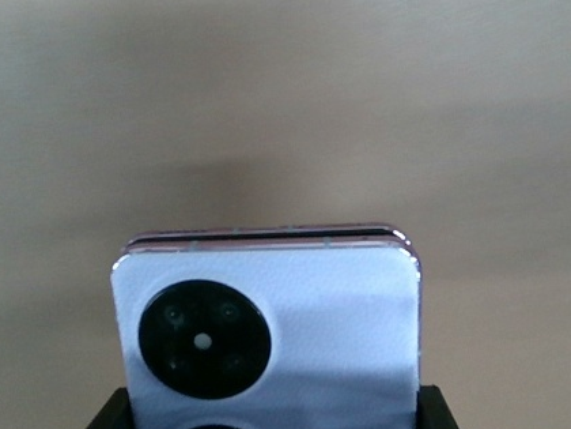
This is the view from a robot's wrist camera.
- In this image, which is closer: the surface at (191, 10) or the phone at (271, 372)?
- The phone at (271, 372), by the look of it.
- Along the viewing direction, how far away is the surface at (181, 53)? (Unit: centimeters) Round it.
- It's 23 cm away.
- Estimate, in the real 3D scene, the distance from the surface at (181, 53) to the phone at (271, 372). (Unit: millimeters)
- Roughly 151 mm in a straight line.
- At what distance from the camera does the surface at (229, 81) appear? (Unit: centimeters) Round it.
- Around 23 cm.
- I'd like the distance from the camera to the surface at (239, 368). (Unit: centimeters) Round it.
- Roughly 13 cm.
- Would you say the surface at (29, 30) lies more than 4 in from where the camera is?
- Yes.
